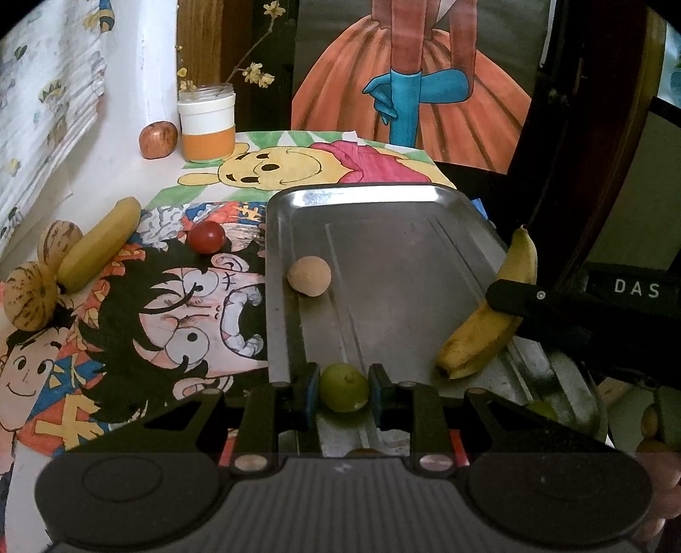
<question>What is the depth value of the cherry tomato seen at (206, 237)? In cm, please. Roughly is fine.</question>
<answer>23 centimetres</answer>
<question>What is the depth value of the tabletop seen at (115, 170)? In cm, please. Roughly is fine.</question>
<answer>35 centimetres</answer>
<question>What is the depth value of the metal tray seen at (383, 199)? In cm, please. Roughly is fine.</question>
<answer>32 centimetres</answer>
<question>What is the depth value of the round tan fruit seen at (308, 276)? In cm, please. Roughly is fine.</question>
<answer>21 centimetres</answer>
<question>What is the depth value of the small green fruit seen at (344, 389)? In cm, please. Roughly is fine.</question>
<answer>14 centimetres</answer>
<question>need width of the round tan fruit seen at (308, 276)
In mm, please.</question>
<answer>29 millimetres</answer>
